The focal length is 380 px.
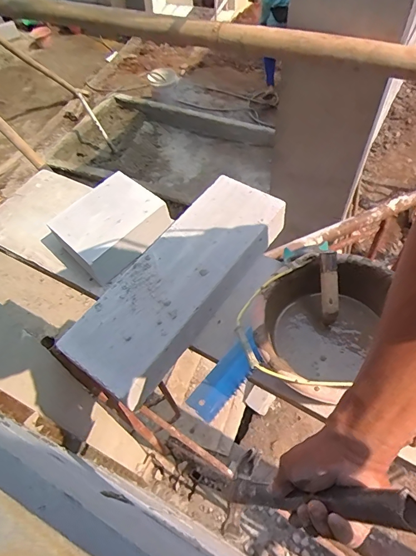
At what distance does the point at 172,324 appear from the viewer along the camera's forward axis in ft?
2.48

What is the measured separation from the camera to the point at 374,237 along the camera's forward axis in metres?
1.13

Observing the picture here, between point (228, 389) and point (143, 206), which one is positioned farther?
point (143, 206)

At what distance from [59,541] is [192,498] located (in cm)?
204.9

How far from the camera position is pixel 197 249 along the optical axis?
0.85 metres

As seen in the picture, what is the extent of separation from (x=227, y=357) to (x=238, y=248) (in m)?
0.24

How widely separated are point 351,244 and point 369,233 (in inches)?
2.51

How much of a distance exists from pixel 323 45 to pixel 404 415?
935mm

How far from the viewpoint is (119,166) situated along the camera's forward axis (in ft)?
9.15

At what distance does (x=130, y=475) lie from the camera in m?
1.51

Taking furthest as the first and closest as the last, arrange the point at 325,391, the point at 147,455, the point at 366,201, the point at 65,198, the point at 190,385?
1. the point at 366,201
2. the point at 190,385
3. the point at 147,455
4. the point at 65,198
5. the point at 325,391

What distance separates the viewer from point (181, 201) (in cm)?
280.4

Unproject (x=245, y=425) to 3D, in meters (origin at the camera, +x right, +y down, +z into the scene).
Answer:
(0.210, 0.825, 2.115)

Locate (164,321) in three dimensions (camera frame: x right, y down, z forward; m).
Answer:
(-0.088, 0.088, 0.760)

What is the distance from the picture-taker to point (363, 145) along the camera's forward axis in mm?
1101

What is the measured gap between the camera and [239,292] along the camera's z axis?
90.2 cm

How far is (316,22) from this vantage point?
3.056ft

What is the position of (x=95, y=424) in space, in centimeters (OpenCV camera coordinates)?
(-35.1, 45.8, 118.8)

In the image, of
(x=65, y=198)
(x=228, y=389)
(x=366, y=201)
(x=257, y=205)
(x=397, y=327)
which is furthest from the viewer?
(x=366, y=201)

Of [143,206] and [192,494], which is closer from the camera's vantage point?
[143,206]

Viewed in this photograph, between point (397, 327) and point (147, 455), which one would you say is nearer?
point (397, 327)

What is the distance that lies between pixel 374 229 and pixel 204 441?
1463 millimetres

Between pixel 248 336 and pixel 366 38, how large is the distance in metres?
0.78
